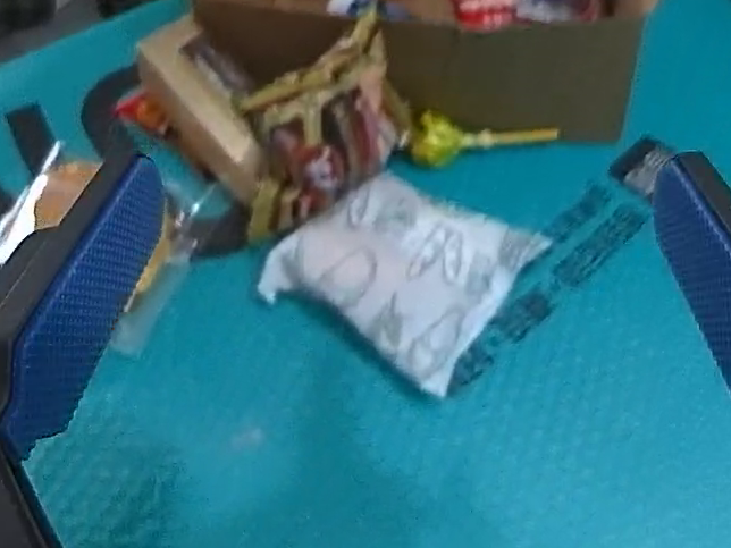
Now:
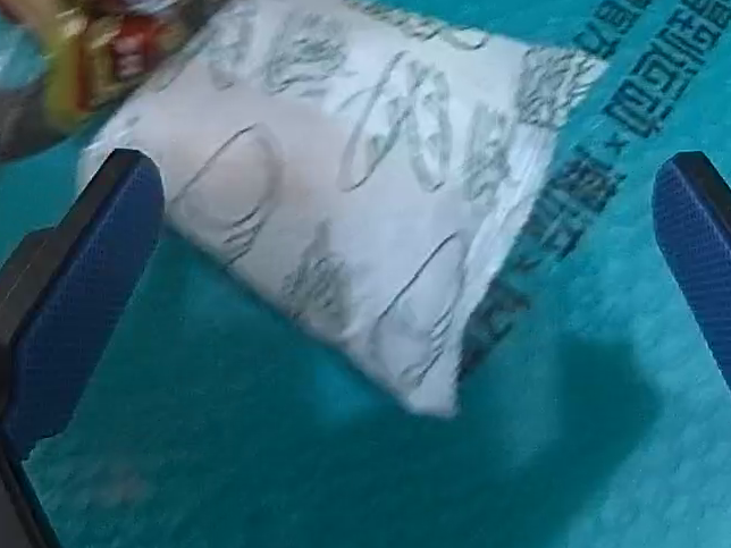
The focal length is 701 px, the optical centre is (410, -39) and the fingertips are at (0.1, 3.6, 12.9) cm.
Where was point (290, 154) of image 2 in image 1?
[382, 261]
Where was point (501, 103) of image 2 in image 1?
[489, 252]
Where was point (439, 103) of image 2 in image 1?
[458, 247]
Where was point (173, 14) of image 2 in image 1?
[332, 189]
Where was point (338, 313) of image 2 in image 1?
[395, 337]
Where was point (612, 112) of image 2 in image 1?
[556, 271]
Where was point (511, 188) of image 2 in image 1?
[489, 295]
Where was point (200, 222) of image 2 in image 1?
[331, 288]
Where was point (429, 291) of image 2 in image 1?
[441, 332]
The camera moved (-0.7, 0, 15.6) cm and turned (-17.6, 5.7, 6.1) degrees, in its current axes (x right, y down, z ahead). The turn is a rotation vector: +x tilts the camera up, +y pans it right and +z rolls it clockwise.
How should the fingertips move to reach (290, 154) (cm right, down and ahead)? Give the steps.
Match in image 1: (382, 261)
Lens distortion: too large to triangulate
Depth by eye ≈ 13.3 cm
Right of the camera ≈ -2.4 cm
Down from the camera ≈ 3.8 cm
Offset = (right, down, depth) − fingertips = (-2.4, 3.8, 13.3) − (0.1, 3.6, 12.9) = (-2.5, 0.2, 0.4) cm
If I closed now, would that point be between the fingertips? maybe
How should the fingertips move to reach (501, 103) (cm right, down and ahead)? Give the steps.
Match in image 1: (489, 252)
Lens distortion: too large to triangulate
Depth by eye ≈ 14.5 cm
Right of the camera = (x − centre x) × depth / focal length = (501 − 410) × 14.5 / 701 = 1.9 cm
Down from the camera = (y − centre y) × depth / focal length = (103 − (-39)) × 14.5 / 701 = 2.9 cm
Offset = (right, down, depth) − fingertips = (1.9, 2.9, 14.5) − (0.1, 3.6, 12.9) = (1.8, -0.7, 1.6) cm
If I closed now, would that point be between the fingertips? no
